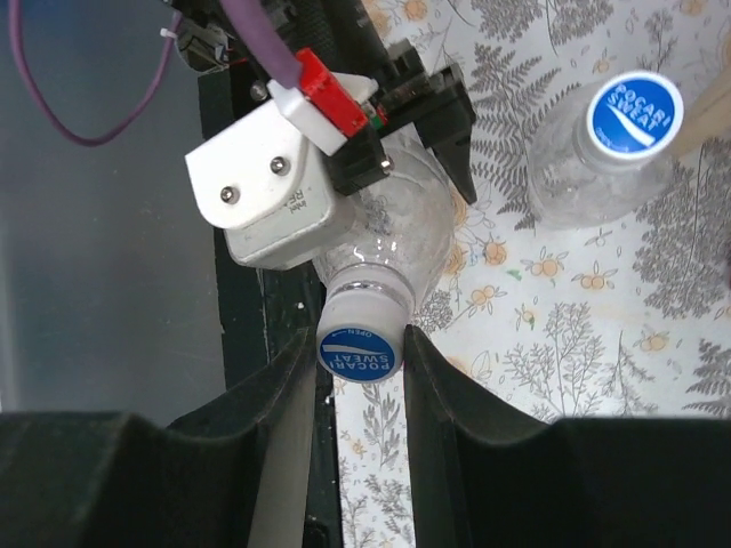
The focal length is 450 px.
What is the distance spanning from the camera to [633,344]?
0.34 metres

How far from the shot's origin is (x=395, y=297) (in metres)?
0.15

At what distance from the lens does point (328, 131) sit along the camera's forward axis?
4.41 inches

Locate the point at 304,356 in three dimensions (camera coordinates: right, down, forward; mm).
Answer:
(-17, 22, 126)

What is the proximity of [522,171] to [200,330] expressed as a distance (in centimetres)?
35.7

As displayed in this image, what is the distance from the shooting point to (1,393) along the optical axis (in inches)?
24.03

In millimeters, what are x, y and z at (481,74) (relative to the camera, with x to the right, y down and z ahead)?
(95, -168, 367)

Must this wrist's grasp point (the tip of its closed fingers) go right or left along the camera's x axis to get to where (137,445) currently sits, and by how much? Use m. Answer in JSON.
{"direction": "left", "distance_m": 0.016}

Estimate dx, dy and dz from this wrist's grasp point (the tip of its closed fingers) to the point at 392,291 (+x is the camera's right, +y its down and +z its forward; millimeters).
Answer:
(10, -15, 3)

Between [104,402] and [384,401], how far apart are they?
1.880 ft

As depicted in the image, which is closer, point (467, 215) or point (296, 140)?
point (296, 140)

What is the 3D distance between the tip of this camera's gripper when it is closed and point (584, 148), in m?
0.11

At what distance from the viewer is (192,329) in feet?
1.59

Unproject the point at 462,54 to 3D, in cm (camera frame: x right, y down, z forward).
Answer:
(8.0, -18.7, 37.1)

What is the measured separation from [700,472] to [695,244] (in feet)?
1.19

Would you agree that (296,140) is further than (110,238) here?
No

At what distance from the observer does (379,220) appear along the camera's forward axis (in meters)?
0.16

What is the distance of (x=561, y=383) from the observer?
35.9 cm

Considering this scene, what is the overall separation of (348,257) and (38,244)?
582 mm

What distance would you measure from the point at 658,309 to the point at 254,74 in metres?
0.41

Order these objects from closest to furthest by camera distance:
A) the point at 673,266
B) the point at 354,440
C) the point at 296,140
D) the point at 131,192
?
1. the point at 296,140
2. the point at 673,266
3. the point at 354,440
4. the point at 131,192

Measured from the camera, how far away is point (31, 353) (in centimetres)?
58.5

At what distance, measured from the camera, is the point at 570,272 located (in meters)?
0.35

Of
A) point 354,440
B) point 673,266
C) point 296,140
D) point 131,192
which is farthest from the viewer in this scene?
point 131,192

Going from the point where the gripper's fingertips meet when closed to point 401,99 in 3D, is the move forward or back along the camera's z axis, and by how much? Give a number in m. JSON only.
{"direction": "forward", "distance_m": 0.021}

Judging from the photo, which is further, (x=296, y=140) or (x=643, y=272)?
(x=643, y=272)

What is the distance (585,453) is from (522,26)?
40.1 cm
